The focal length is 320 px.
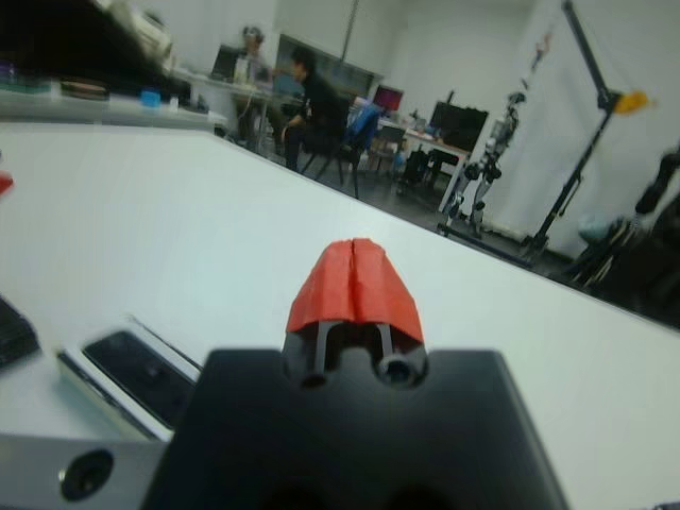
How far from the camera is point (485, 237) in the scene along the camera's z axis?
3.086m

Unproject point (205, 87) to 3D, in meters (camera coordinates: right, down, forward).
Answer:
(-1.226, -1.592, 2.678)

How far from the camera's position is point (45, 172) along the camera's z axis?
43.8cm

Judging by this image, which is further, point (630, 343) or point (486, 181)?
point (486, 181)

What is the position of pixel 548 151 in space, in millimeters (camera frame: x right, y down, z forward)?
(1680, -1048, 2670)

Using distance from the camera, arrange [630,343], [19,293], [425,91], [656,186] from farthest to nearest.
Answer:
[425,91] → [656,186] → [630,343] → [19,293]

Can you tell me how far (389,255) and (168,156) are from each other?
1.627 ft

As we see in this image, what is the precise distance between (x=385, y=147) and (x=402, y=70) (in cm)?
89.8

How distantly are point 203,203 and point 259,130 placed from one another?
3135 millimetres

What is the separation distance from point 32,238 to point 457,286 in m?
0.495

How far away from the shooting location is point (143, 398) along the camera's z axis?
17.7 cm

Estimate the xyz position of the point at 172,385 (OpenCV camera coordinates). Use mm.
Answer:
(-106, 66, 189)

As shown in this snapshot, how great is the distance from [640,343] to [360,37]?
4568 mm

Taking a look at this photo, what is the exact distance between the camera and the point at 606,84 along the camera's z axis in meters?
2.319

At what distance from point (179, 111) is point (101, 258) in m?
1.100

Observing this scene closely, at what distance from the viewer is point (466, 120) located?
11.725ft

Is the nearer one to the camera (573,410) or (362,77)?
(573,410)

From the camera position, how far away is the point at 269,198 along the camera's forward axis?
0.578m

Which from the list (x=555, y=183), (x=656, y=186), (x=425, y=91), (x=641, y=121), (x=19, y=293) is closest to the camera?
(x=19, y=293)

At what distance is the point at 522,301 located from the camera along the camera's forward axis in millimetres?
468

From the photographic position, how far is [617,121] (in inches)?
92.15

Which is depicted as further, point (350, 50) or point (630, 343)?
point (350, 50)

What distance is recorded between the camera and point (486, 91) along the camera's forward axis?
3.375m
